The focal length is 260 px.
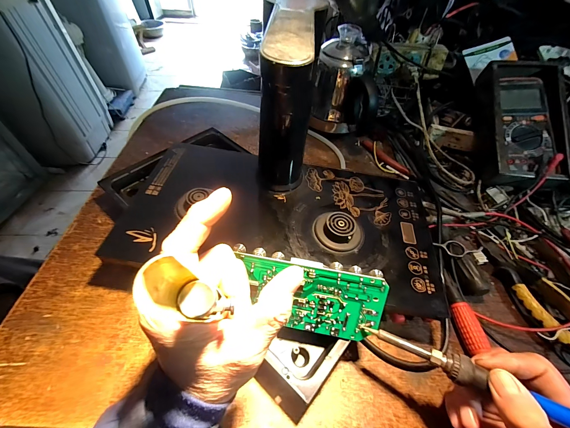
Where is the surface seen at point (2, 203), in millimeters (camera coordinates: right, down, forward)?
(-1337, -52, 1239)

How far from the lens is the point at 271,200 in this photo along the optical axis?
33.7 centimetres

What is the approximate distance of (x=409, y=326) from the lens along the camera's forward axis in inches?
11.93

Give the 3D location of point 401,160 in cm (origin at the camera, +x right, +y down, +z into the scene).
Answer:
(21.5, -9.8, 48.2)

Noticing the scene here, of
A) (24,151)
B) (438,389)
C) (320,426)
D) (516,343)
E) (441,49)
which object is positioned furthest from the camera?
(24,151)

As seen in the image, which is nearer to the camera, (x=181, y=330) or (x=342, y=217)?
(x=181, y=330)

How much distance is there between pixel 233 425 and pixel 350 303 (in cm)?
15.0

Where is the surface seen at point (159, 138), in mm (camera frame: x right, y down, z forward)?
(-225, -136, 469)

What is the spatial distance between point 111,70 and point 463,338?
7.709 feet

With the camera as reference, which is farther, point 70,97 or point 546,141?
point 70,97

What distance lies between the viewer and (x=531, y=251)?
0.371 metres

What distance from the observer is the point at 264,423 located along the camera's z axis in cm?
23.5

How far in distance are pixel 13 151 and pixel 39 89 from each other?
11.93 inches

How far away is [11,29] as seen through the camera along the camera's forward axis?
1043 millimetres

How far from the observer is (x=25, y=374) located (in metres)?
0.239

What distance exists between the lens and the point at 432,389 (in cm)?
26.2

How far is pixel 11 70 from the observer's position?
3.549 feet

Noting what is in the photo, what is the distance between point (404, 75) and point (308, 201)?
1.126 feet

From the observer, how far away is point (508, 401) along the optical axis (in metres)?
0.182

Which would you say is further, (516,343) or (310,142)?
(310,142)

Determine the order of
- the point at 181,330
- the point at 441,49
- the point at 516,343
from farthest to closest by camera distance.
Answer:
the point at 441,49 → the point at 516,343 → the point at 181,330

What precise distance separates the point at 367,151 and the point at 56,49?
1.646 meters

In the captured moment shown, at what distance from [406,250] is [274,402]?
0.695 ft
